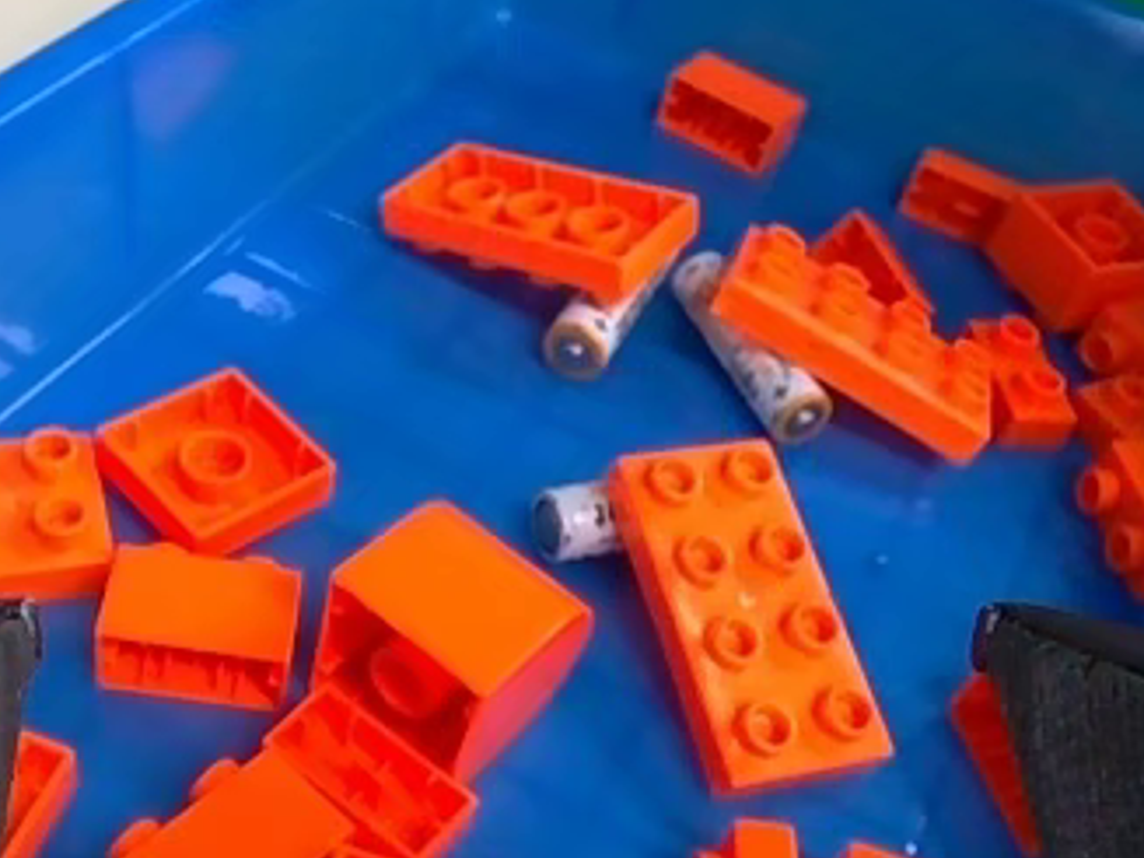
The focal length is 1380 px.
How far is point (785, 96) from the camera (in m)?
0.344
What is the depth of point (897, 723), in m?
0.239
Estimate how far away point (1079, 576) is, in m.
0.266
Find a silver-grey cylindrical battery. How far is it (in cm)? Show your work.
Location: (778, 386)
Opposite edges: (681, 263), (813, 435)
Span in pixels = √((813 − 681)² + (435 − 263)²) = 217 px
Actual span ≈ 4.7 cm
Distance = focal length × actual span / span in pixels = 1380 × 4.7 / 217 = 29.9 cm
